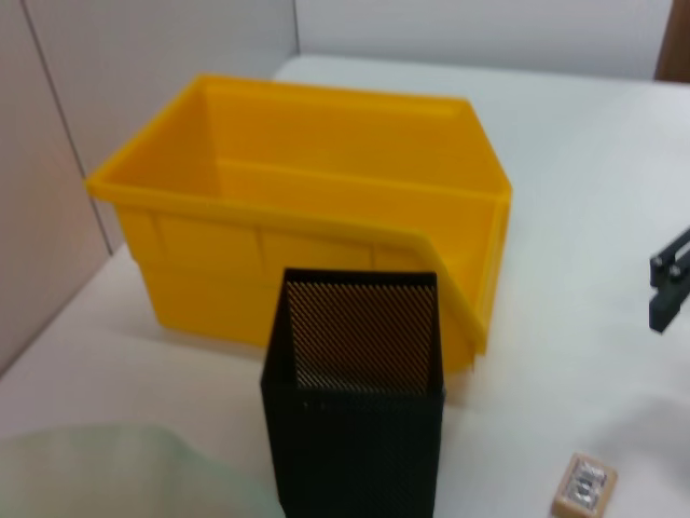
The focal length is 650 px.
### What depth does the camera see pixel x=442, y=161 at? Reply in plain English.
Seen from the camera, pixel x=442, y=161 lies at a depth of 42.6 cm.

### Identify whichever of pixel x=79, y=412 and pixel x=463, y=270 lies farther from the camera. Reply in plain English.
Checking pixel x=79, y=412 against pixel x=463, y=270, the farther from the camera turns out to be pixel x=463, y=270.

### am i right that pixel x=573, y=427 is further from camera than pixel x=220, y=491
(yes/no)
Yes.

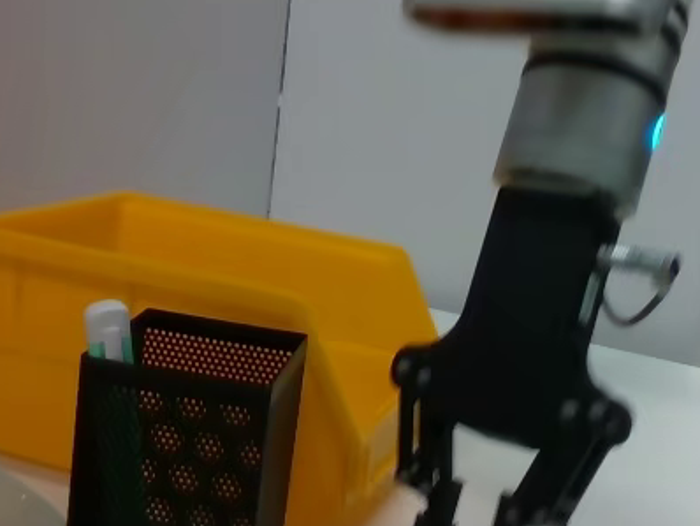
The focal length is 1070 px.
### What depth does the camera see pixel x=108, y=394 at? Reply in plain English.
Seen from the camera, pixel x=108, y=394 lies at a depth of 39.8 cm.

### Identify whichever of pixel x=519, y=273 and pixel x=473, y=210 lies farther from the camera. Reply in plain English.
Checking pixel x=519, y=273 against pixel x=473, y=210, the farther from the camera turns out to be pixel x=473, y=210.

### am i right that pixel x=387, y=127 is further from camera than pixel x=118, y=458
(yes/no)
Yes.

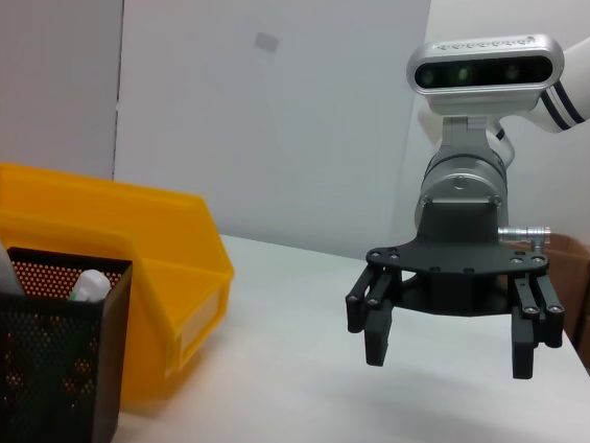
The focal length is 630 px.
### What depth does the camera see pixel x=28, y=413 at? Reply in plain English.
Seen from the camera, pixel x=28, y=413 lies at a depth of 32.2 cm.

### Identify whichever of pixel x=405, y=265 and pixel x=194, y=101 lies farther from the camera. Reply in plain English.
Checking pixel x=405, y=265 against pixel x=194, y=101, the farther from the camera turns out to be pixel x=194, y=101.

